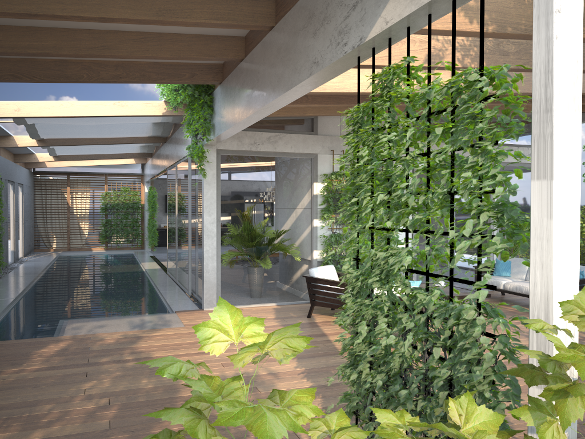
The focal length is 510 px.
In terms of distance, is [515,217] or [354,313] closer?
[515,217]

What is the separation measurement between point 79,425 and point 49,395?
81 centimetres

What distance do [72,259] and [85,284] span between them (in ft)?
21.0

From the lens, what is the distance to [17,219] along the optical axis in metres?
15.9

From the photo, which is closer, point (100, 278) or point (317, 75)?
point (317, 75)

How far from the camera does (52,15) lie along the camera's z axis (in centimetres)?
420

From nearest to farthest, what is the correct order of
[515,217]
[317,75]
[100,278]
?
1. [515,217]
2. [317,75]
3. [100,278]

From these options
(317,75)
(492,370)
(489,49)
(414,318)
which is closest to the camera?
(492,370)

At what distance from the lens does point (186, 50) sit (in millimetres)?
5663

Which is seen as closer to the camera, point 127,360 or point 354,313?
point 354,313

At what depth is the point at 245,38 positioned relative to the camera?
585 centimetres

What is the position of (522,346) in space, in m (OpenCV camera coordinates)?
(1.02, 0.56, 2.25)

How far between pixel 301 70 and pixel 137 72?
3301 millimetres

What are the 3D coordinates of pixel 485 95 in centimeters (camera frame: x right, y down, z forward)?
(85, -54, 223)

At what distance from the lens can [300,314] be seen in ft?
26.4

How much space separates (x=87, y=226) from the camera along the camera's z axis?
20.8 m

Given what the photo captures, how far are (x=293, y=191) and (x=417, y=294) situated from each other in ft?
20.5

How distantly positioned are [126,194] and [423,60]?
17102 millimetres

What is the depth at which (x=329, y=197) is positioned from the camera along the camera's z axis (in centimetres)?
890

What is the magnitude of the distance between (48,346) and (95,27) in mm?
3739

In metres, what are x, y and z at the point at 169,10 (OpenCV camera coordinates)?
(-1.09, -1.85, 4.50)

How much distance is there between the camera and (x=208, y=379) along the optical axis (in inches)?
42.9

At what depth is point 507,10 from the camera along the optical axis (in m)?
4.50
